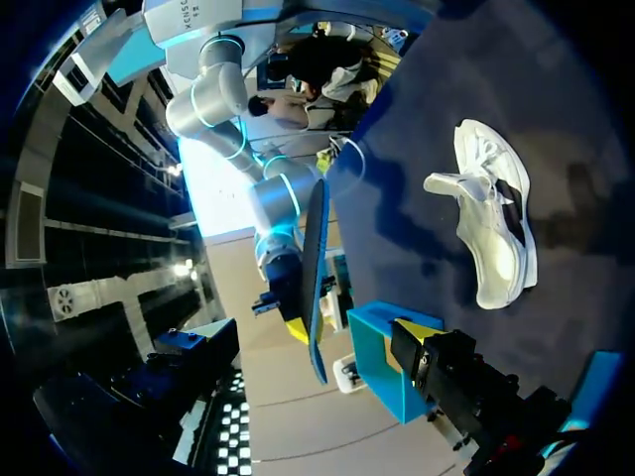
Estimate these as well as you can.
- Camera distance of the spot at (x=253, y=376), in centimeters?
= 222.4
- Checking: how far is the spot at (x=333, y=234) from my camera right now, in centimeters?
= 247.7
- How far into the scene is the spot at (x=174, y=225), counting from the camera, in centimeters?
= 512.1
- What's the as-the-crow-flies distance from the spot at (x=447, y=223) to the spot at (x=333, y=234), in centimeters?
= 209.5
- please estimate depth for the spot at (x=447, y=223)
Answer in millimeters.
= 384
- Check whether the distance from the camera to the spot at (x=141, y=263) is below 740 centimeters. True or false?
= True.
